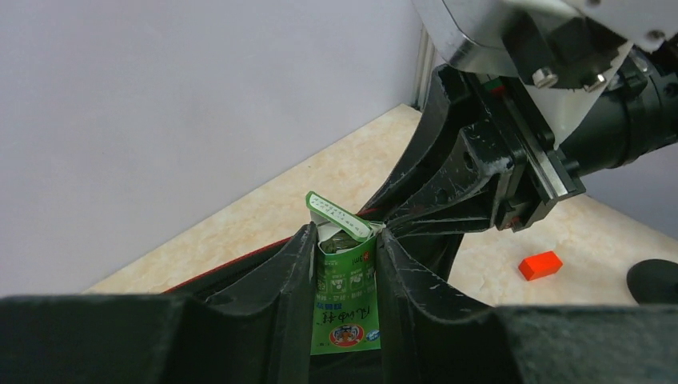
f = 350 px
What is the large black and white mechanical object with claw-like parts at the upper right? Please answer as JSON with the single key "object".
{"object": "robotic gripper"}
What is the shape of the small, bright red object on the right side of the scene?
It is a rectangular block.
For this image, determine the depth of the surface at column 513, row 355. A rough figure will do.
3 cm
distance camera the surface at column 190, row 158
A rough figure will do.
52 cm
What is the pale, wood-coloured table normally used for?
Supporting objects
Quick one: depth of the green medicine box located at column 345, row 296? A rough figure will do.
14 cm
What's the distance from my viewpoint to the surface at column 545, row 338? A rough figure will do.
3 cm
